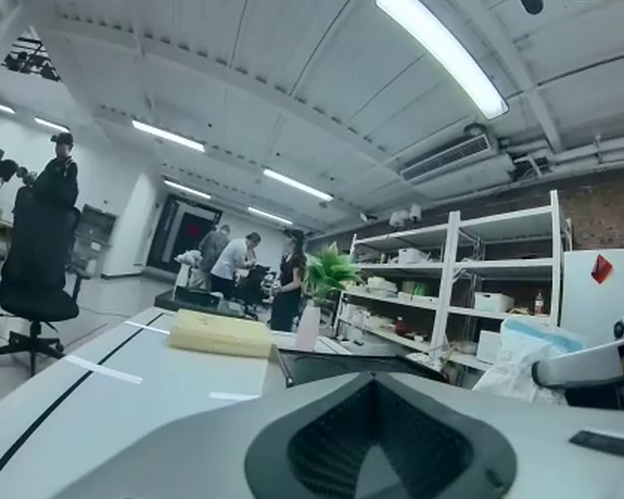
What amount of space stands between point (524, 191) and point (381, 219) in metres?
2.730

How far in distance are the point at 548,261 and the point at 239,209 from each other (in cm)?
621.1

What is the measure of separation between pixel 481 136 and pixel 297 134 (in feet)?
8.168

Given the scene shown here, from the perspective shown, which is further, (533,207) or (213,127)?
(213,127)

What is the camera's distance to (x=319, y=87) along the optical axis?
2224 mm

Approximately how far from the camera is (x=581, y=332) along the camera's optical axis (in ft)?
2.430

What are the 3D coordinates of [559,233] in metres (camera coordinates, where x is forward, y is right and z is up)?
(1.015, 1.790, 0.142)

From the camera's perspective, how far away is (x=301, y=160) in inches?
153.20

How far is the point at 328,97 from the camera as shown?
7.675 ft

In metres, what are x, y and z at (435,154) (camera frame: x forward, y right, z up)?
(2.289, 1.415, 1.178)

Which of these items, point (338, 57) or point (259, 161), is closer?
point (338, 57)

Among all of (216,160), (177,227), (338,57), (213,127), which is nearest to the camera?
(338,57)

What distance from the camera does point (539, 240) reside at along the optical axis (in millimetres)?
1564

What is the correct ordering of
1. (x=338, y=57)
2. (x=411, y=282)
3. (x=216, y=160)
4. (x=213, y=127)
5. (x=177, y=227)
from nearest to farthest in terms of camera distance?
(x=338, y=57), (x=411, y=282), (x=213, y=127), (x=216, y=160), (x=177, y=227)

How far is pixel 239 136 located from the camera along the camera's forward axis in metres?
3.666

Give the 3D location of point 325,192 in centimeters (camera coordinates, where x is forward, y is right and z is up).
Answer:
(402.9, 21.7, 101.9)

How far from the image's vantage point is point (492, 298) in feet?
4.721

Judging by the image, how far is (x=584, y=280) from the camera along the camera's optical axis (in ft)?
2.611

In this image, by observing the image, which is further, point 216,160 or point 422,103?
point 216,160

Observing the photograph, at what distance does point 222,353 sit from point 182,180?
6.305m

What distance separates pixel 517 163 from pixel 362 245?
105.00 inches

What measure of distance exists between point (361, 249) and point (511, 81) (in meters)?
3.382

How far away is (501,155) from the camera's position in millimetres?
1722
